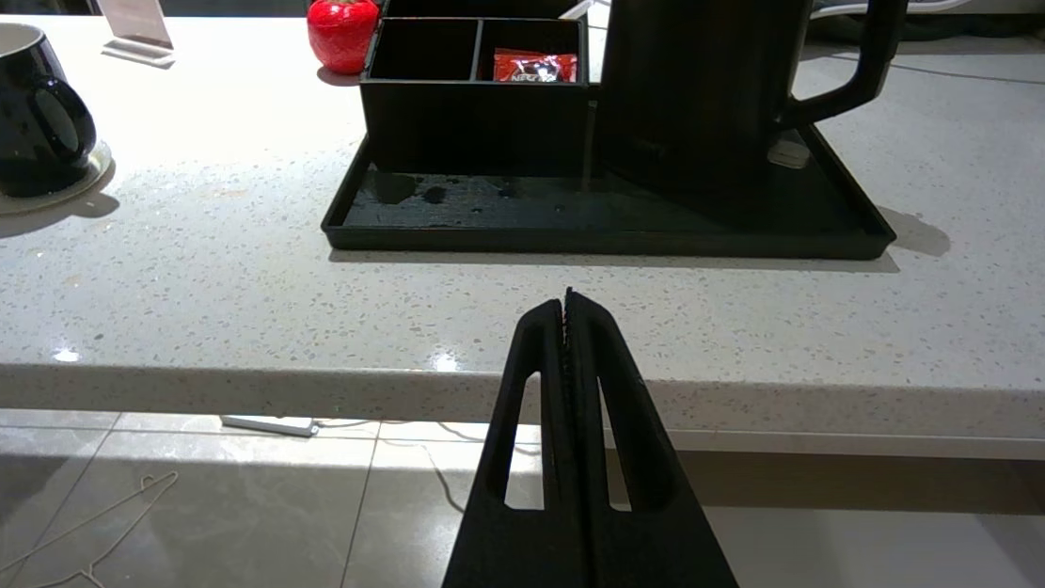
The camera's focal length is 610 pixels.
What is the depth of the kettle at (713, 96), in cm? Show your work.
Actual size ≈ 17.1 cm
Edges: (597, 96), (875, 96)
Size in the image = 875 − 597 = 278 px
Depth = focal length × actual size ÷ size in the image = 610 × 17.1 ÷ 278 = 37.5 cm
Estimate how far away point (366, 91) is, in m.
0.412
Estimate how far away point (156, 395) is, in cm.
30.4
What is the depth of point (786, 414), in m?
0.303
